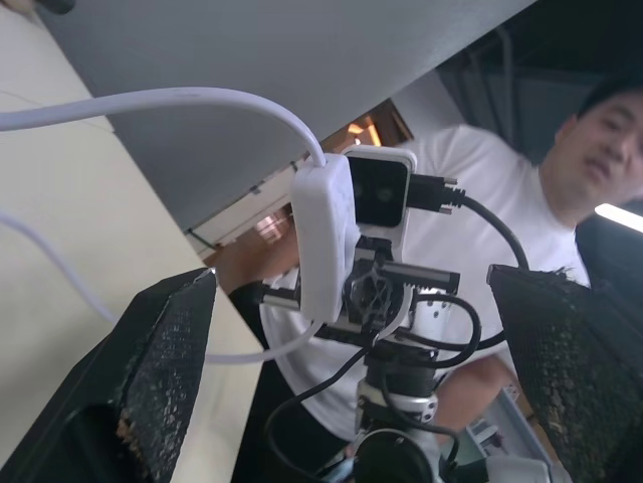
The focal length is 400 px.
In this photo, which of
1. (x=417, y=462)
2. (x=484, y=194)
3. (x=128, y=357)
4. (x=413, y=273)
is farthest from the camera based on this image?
(x=484, y=194)

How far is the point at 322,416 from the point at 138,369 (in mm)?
773

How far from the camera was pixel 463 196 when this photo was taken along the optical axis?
0.750ft

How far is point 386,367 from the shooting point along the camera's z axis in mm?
307

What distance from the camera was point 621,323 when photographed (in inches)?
2.55

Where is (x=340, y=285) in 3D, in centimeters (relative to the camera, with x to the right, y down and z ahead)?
(0.6, 1.4, 12.8)

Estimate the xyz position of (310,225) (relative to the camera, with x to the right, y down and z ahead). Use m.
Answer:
(-0.003, -0.005, 0.117)

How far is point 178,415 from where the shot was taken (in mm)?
75

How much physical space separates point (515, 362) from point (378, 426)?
0.245 metres

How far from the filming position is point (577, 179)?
0.669m

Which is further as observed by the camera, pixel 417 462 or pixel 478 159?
pixel 478 159

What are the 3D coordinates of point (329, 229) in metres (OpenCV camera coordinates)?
(0.002, -0.004, 0.116)

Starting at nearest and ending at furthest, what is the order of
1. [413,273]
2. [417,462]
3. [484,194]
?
1. [413,273]
2. [417,462]
3. [484,194]

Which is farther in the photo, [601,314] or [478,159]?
[478,159]

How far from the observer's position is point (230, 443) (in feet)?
1.112

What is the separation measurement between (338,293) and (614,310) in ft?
0.253

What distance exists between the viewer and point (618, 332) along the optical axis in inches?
2.49

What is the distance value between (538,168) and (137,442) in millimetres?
850

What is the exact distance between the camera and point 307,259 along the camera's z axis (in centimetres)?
12.5

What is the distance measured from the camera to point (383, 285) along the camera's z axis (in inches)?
7.88

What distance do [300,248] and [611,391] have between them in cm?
8.5

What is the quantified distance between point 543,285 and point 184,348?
0.243ft

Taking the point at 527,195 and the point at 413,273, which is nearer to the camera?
the point at 413,273
